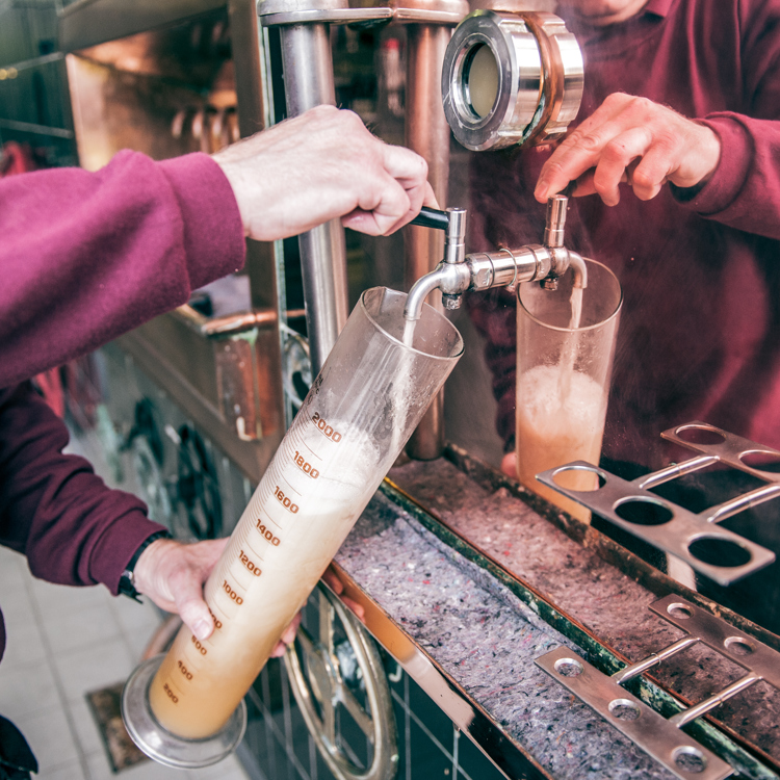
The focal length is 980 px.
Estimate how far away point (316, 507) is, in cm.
73.2
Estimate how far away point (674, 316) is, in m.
0.669
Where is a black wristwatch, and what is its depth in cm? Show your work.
Location: (131, 567)
Endpoints: (123, 595), (158, 530)
Apparent size = sqrt((158 - 123)^2 + (595 - 530)^2) = 74 px
True size: about 7.6 cm
Depth = focal length * true size / apparent size = 980 * 7.6 / 74 = 100.6 cm
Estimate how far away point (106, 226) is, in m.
0.618
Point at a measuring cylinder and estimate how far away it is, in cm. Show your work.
Location: (302, 512)
Endpoints: (156, 757), (426, 308)
Apparent size = sqrt((426 - 156)^2 + (757 - 308)^2) = 524 px
True size: about 40.1 cm
Depth = focal length * true size / apparent size = 980 * 40.1 / 524 = 75.0 cm
